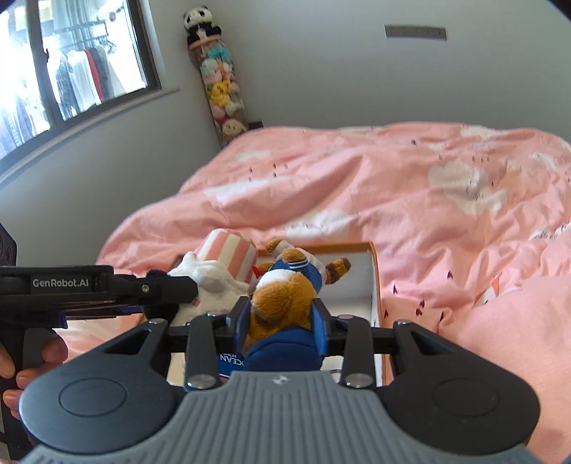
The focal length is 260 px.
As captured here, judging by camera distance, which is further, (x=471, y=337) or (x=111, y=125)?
(x=111, y=125)

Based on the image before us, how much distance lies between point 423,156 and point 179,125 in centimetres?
171.3

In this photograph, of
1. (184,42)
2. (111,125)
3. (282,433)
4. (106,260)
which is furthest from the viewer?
(184,42)

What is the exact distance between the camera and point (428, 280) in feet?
1.211

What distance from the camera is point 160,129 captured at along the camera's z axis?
1570 millimetres

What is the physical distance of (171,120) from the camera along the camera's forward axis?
164.0 centimetres

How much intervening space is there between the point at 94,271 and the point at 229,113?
6.912ft

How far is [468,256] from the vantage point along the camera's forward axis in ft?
1.244

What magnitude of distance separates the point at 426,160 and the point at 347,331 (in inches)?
21.91

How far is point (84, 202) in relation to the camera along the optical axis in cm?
115.1

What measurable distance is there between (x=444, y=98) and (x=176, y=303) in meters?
2.014

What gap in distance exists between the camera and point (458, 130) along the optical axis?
0.822 metres

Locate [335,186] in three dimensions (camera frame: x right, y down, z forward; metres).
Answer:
(0.116, -0.113, 0.540)

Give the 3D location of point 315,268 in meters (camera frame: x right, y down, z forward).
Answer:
(0.026, 0.020, 0.193)

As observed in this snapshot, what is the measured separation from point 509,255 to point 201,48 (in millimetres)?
2205

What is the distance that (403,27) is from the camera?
48.10 inches

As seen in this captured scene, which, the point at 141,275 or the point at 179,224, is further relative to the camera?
the point at 179,224

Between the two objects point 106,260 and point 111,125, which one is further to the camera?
point 111,125

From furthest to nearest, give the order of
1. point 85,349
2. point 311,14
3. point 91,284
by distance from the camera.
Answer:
point 311,14 > point 85,349 > point 91,284

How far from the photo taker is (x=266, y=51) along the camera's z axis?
168.0 cm

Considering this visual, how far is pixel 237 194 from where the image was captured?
576 mm

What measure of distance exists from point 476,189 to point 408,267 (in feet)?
1.008

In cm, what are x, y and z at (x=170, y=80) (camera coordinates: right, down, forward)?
(-78.8, -115.1, 156.3)
